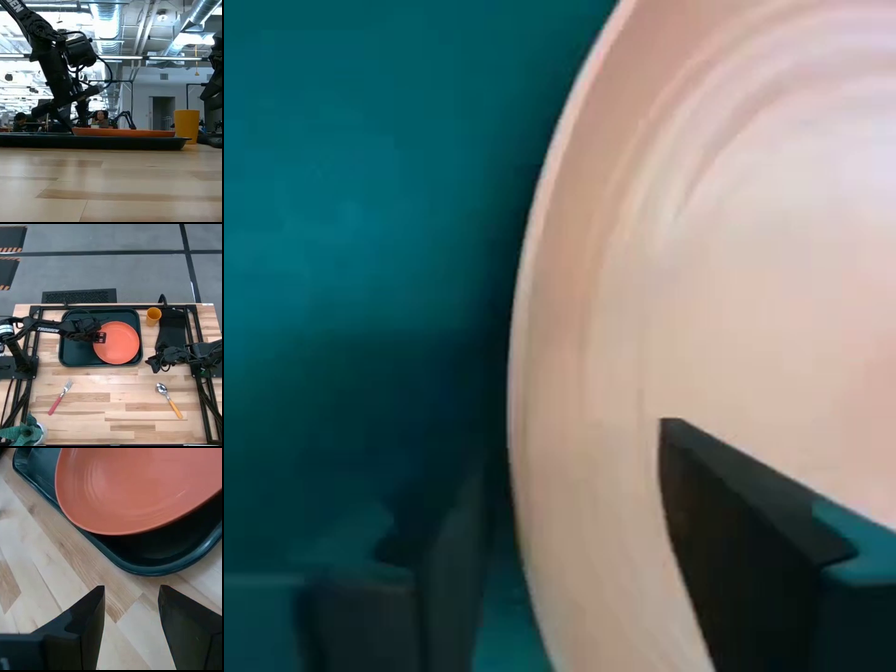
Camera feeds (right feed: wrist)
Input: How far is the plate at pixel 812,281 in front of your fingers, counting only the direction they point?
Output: ~3.9 cm
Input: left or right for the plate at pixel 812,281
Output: Right
